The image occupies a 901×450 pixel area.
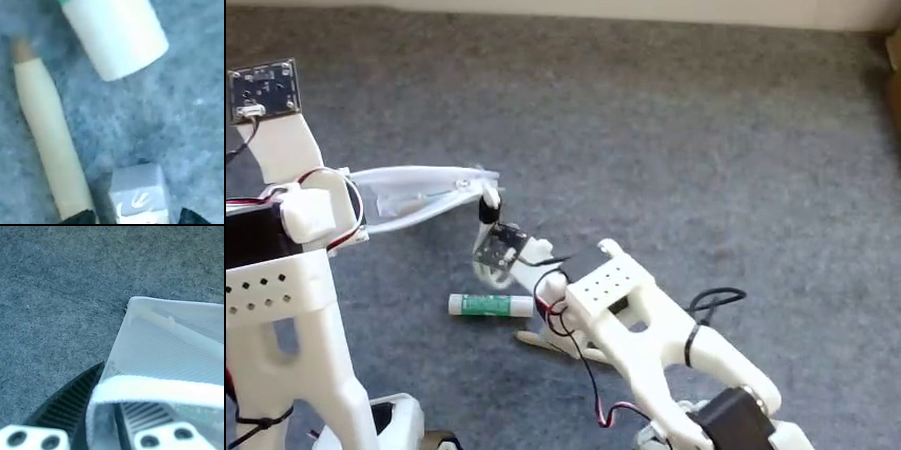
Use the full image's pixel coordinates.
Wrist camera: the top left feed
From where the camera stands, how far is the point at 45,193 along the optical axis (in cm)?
13.3

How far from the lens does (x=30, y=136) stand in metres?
0.13

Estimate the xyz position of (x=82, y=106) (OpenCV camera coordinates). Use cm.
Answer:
(-0.9, -0.2, 12.2)

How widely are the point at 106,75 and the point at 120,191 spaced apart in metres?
0.03

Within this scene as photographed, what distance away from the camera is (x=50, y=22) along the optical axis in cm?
11.5

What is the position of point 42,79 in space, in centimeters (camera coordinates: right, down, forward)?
(-2.0, -0.9, 11.6)

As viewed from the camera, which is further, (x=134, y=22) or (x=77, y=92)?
(x=77, y=92)

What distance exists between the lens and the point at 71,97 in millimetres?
122

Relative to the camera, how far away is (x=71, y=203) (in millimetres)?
126

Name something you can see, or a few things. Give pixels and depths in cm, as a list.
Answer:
- cream pencil (50,144): 12.0 cm

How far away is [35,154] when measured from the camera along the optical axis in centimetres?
12.8

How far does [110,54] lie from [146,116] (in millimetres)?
28

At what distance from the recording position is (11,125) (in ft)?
0.41

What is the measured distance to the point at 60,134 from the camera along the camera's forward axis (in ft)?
0.39

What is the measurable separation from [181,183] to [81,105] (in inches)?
1.59

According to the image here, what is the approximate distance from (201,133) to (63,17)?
2.06 inches

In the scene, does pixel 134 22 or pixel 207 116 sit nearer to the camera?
pixel 134 22
